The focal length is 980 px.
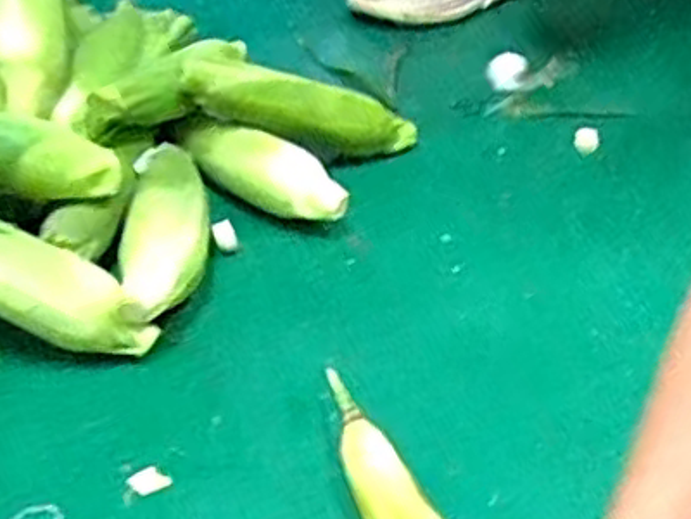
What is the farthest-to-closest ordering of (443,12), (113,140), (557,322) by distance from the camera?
(443,12)
(113,140)
(557,322)

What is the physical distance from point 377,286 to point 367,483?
0.211 metres

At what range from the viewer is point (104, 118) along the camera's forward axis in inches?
30.79

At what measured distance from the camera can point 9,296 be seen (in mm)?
630

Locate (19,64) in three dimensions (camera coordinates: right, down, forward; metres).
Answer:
(-0.246, -0.147, 0.748)

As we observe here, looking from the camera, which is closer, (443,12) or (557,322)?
(557,322)

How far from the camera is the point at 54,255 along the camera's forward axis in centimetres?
67.3

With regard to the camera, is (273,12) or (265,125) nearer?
(265,125)

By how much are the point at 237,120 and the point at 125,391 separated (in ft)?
0.948

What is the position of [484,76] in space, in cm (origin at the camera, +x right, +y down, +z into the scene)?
(14.7, -19.3, 103.2)

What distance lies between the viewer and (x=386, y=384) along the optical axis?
0.664 m

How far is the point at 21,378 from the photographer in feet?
2.163

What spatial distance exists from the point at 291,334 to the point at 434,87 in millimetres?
413

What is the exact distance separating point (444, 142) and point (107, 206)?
0.336 m

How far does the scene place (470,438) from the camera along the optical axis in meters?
0.622

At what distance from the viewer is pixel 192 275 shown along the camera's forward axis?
69.9cm

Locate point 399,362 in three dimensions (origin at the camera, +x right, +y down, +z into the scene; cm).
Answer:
(3.8, 7.1, 68.3)

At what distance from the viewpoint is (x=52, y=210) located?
2.387 feet

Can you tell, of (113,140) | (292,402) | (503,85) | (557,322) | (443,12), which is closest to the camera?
(292,402)

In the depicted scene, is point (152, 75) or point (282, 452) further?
point (152, 75)

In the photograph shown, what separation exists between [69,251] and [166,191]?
4.05 inches

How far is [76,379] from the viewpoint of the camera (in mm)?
660

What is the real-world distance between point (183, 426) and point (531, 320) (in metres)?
0.266
